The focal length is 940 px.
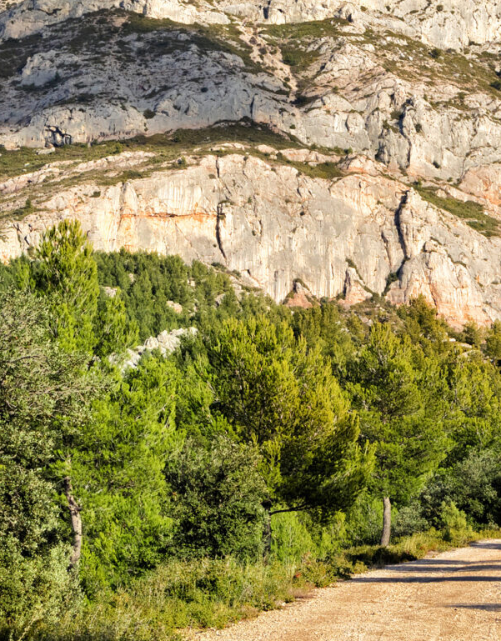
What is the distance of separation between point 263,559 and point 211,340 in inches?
697

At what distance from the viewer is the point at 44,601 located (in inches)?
609

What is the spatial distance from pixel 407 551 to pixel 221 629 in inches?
998

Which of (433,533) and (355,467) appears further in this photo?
(433,533)

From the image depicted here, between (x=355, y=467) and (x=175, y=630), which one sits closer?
(x=175, y=630)

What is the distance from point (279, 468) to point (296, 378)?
183 inches

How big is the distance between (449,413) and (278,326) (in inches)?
988

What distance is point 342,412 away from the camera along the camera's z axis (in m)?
42.9

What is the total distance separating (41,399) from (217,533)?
831 inches

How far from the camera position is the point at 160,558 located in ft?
104

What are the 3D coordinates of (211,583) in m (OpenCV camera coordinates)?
(-0.95, 7.10, 27.11)

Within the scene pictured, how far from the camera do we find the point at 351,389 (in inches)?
2074

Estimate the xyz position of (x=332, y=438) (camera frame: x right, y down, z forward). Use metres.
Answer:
(3.54, 4.86, 40.12)

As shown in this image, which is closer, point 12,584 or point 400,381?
point 12,584

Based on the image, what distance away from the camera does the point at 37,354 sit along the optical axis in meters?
14.0

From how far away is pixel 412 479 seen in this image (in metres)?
52.1

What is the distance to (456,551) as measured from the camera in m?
50.1

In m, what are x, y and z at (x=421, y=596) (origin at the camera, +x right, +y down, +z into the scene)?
(5.31, 8.34, 29.43)

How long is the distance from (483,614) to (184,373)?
856 inches

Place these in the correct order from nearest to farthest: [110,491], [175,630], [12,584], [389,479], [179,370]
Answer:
1. [12,584]
2. [175,630]
3. [110,491]
4. [179,370]
5. [389,479]

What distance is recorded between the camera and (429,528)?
58654 mm

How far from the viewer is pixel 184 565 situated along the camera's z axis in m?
29.2

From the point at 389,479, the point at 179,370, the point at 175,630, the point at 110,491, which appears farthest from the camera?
the point at 389,479
